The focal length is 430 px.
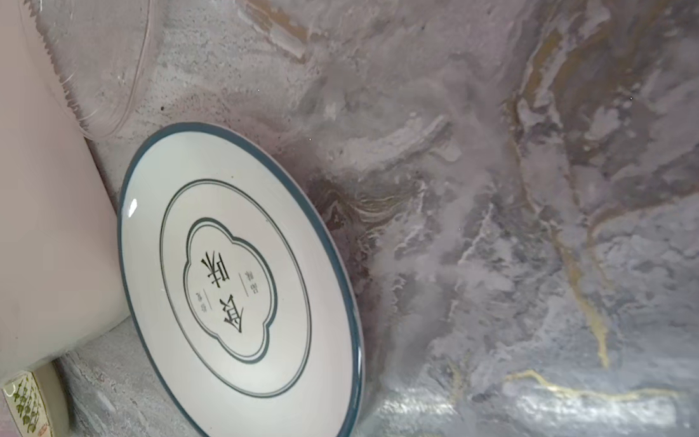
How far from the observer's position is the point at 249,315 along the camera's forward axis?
0.221 metres

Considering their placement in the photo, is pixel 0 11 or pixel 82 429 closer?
pixel 0 11

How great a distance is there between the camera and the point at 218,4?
0.193 metres

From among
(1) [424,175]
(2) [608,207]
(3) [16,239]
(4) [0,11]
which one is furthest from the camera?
(4) [0,11]

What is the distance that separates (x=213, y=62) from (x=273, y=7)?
0.043 meters

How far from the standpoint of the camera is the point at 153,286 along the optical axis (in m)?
0.262

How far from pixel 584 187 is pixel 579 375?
0.185 feet

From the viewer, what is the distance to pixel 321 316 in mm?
188

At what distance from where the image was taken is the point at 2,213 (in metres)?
0.218

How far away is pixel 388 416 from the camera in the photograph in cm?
19.4

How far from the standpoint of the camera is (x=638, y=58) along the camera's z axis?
0.126 metres

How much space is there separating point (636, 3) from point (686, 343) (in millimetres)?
85

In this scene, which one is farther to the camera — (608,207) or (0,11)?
(0,11)

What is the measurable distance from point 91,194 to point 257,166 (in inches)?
6.51

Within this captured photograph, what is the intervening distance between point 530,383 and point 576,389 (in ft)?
0.043

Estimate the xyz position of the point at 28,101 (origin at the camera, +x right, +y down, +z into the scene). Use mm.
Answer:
(-214, -74, 254)

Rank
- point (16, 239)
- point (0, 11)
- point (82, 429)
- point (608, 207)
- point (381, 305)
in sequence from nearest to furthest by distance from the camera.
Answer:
point (608, 207) < point (381, 305) < point (16, 239) < point (0, 11) < point (82, 429)

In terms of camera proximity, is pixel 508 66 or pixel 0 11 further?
pixel 0 11

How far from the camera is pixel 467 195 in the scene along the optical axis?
0.155 m

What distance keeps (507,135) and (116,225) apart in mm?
254

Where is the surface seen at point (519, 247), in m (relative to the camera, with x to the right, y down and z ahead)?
(0.052, 0.009, 0.151)

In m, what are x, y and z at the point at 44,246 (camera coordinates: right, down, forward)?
(-0.189, 0.016, 0.234)

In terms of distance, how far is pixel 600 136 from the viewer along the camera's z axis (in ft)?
0.439
